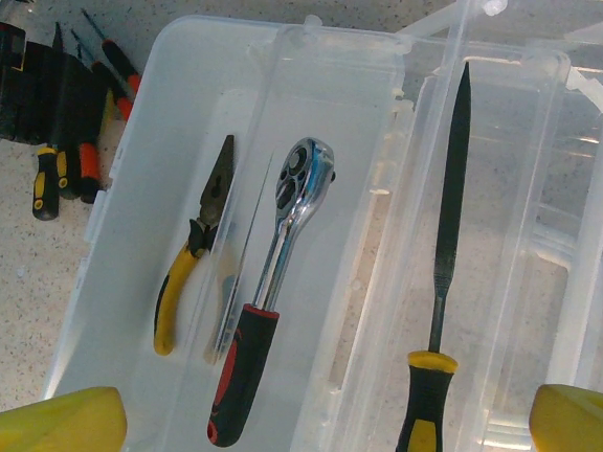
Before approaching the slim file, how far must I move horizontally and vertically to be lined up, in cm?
right by 4.8 centimeters, up by 2.6 centimeters
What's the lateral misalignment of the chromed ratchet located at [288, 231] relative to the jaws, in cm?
left by 1.7 centimeters
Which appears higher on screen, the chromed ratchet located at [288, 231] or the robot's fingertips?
the chromed ratchet located at [288, 231]
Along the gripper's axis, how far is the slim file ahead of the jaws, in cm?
8.1 centimeters
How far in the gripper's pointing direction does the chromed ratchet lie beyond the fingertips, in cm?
10.9 centimeters
